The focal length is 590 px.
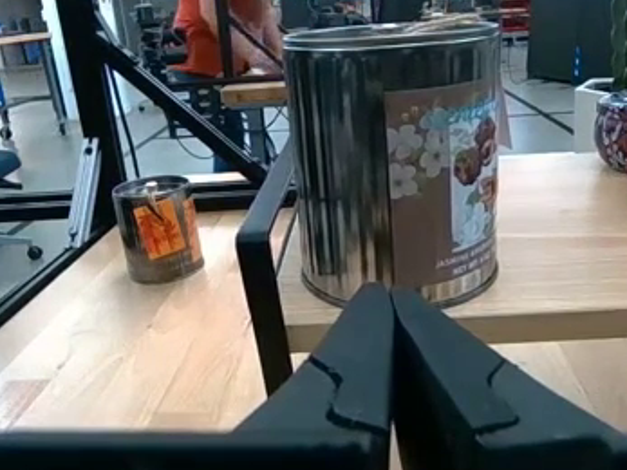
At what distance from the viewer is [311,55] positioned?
0.174m

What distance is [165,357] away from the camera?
458 millimetres

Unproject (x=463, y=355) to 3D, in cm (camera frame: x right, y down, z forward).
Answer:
(2.0, 1.6, 7.6)

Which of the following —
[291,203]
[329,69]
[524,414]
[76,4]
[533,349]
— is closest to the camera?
[524,414]

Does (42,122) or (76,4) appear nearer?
(76,4)

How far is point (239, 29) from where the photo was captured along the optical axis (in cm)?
210.9

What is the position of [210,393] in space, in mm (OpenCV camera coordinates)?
(-70, 108, 407)

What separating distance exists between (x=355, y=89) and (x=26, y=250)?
307.3 centimetres

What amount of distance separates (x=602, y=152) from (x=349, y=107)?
0.752 ft

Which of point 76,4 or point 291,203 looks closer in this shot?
point 291,203

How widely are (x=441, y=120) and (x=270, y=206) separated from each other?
2.61 inches

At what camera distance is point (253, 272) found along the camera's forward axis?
18.7 centimetres

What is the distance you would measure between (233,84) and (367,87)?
1.881 metres

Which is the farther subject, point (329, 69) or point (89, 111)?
point (89, 111)

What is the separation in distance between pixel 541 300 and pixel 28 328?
18.31 inches

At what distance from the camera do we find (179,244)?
22.51 inches

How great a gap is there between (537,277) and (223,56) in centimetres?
200.6

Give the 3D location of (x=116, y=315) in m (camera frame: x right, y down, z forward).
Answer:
(-0.175, 0.071, 0.532)

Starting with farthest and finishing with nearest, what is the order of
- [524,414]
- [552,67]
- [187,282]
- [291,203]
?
1. [552,67]
2. [187,282]
3. [291,203]
4. [524,414]

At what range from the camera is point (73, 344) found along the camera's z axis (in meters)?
0.490

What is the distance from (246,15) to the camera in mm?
2115

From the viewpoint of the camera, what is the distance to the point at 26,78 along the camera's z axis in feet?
16.524

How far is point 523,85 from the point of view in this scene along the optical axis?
16.416ft
